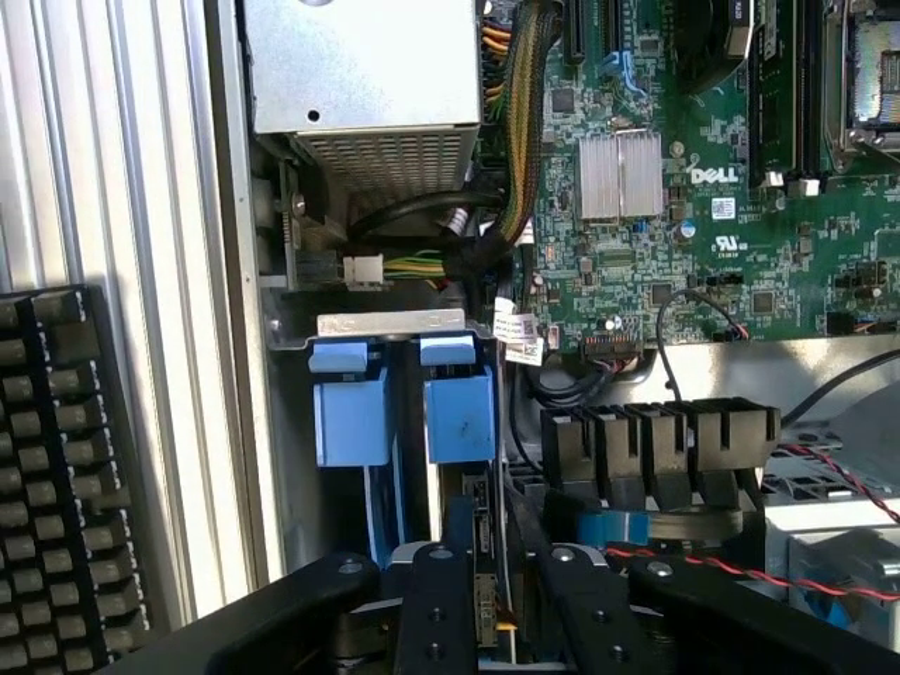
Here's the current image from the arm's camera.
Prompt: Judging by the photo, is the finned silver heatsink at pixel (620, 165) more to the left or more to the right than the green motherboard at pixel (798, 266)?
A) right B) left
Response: B)

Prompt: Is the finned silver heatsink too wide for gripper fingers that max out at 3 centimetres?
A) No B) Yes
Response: B)

